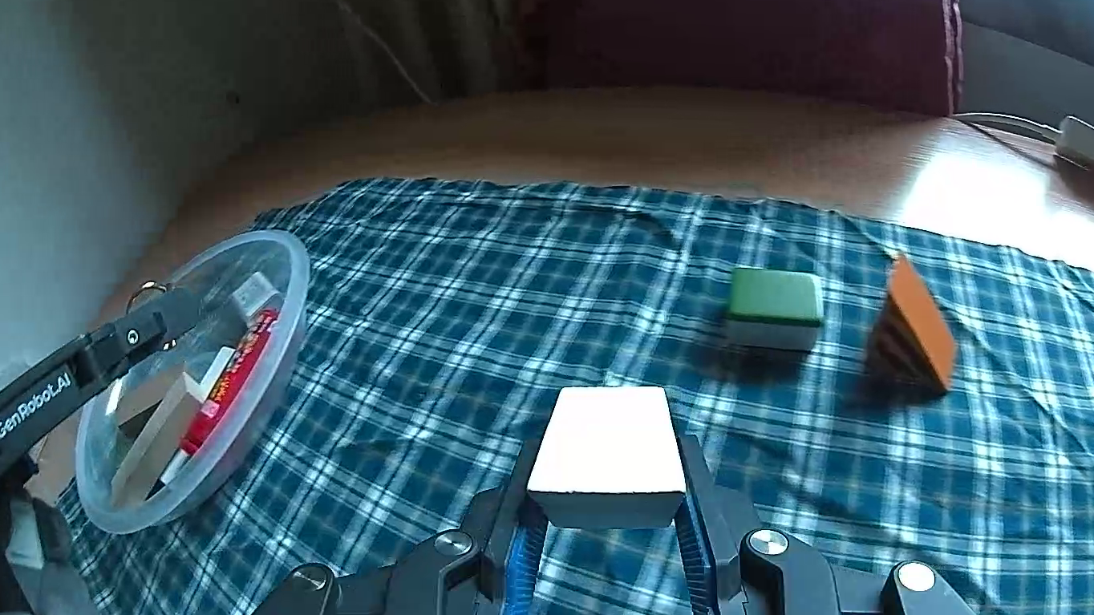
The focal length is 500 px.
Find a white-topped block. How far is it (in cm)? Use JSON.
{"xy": [605, 467], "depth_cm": 10.0}
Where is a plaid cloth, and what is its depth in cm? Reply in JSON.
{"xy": [490, 323], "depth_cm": 23.2}
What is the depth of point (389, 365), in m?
0.221
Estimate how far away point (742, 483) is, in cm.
16.3
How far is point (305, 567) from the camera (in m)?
0.065
